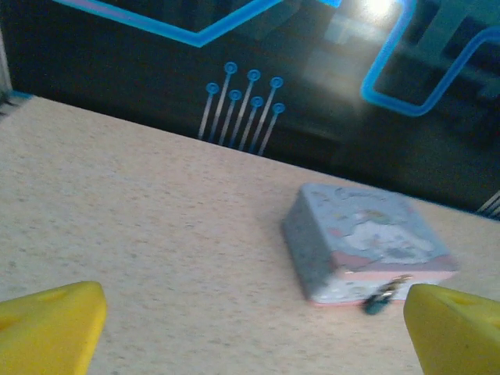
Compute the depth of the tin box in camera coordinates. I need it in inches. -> 13.0 inches
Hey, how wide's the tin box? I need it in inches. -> 7.6 inches
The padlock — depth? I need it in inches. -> 13.4 inches
